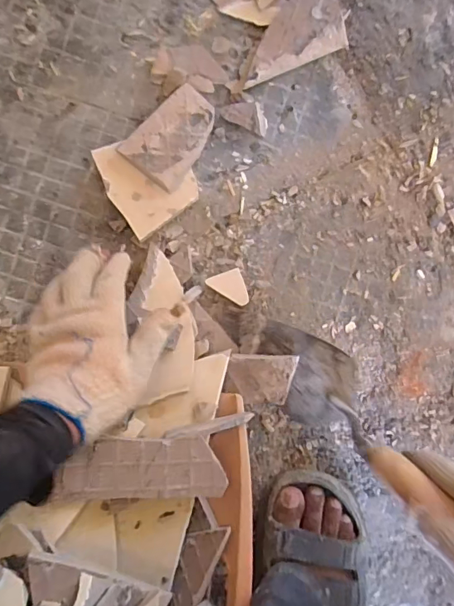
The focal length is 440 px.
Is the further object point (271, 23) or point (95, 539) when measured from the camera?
point (271, 23)

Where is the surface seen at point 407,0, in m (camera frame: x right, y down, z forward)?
(0.207, -0.346, 0.507)

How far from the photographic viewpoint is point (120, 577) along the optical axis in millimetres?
352

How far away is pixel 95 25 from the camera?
491mm

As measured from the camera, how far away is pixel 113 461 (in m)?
0.396

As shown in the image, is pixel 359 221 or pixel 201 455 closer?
pixel 201 455

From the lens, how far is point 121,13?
0.493 meters

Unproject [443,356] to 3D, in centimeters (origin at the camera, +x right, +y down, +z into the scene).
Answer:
(24.5, 6.0, 49.6)

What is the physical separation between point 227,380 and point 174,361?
0.066 m

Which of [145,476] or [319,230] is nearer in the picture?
[145,476]

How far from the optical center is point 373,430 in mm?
493

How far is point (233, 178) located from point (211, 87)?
10.4 centimetres

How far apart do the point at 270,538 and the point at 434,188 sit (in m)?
0.417

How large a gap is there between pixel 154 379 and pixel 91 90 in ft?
1.056

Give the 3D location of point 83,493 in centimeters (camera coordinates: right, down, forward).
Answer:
(-12.8, 16.9, 39.1)

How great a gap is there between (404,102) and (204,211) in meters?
0.259

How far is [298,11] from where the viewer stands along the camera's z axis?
48.3 cm

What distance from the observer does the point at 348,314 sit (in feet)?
1.615

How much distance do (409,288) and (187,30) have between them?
15.01 inches

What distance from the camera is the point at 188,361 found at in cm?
44.2

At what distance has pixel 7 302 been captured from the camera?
18.71 inches
